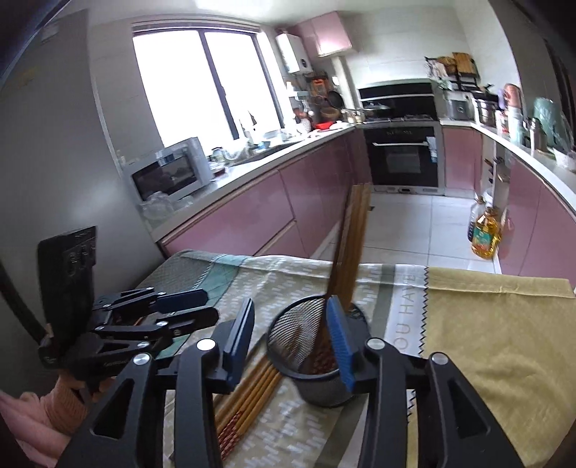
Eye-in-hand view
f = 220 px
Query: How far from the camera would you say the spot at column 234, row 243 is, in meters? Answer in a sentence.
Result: I'd estimate 0.935 m.
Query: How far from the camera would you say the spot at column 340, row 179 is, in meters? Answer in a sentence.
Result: I'd estimate 1.784 m.
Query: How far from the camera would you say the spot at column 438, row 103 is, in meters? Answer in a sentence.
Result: I'd estimate 1.574 m.
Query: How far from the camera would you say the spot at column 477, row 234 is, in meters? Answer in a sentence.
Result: I'd estimate 1.049 m.
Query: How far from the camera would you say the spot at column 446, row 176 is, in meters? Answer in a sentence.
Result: I'd estimate 1.698 m.
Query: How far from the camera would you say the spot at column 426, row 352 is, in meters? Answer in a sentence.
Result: I'd estimate 0.199 m.
